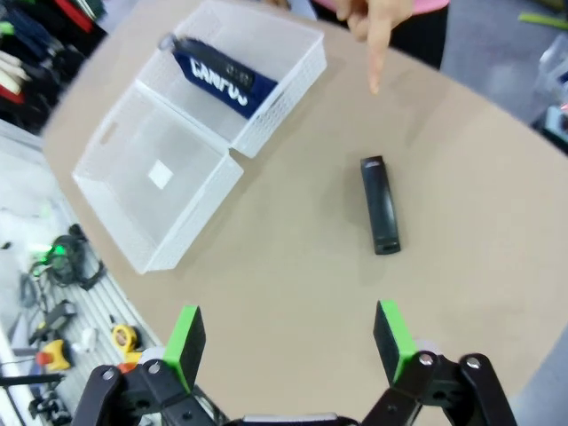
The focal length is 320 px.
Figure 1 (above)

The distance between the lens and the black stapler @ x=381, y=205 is 0.363m.
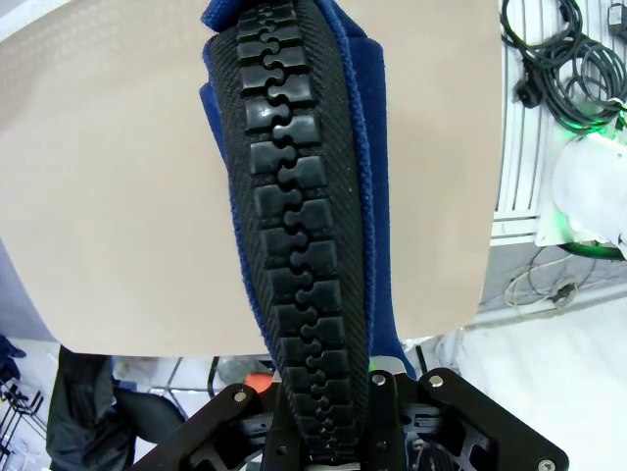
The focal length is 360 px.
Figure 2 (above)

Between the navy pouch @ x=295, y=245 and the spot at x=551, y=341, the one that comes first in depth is the navy pouch @ x=295, y=245.
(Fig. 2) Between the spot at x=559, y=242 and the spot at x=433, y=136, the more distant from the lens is the spot at x=559, y=242.
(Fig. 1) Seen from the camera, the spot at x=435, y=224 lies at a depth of 0.377m.
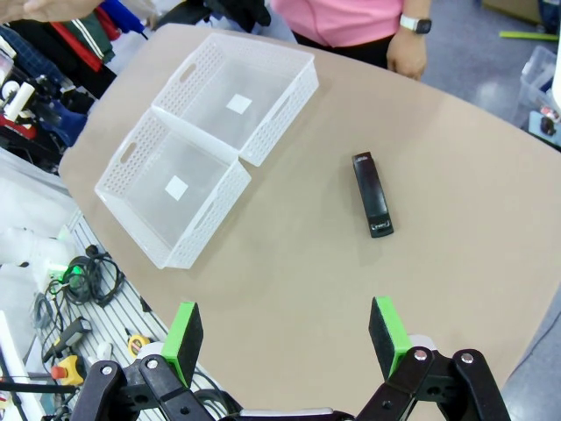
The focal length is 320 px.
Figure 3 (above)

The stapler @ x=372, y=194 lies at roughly 0.412m from the camera.
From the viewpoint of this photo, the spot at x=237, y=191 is 0.527m away.
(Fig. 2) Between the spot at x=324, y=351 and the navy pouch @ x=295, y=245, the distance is 0.022m.
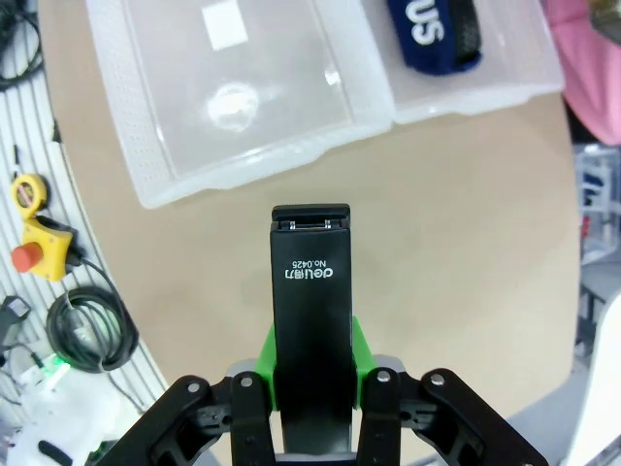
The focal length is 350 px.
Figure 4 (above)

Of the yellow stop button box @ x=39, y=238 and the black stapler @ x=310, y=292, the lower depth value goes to the black stapler.
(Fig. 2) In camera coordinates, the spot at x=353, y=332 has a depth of 0.067m.
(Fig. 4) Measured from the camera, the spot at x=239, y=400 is 0.094m away.
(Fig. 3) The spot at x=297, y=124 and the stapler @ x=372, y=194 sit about 0.207m from each other.
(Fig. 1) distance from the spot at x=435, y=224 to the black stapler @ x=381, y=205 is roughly 0.082m
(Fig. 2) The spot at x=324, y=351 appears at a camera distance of 0.067m.
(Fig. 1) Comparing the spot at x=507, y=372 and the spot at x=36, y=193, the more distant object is the spot at x=36, y=193.
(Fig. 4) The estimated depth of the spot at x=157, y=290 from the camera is 0.358m.
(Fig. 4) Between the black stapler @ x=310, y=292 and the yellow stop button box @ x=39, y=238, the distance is 0.480m.
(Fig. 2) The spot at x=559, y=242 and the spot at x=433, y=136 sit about 0.364m from each other.
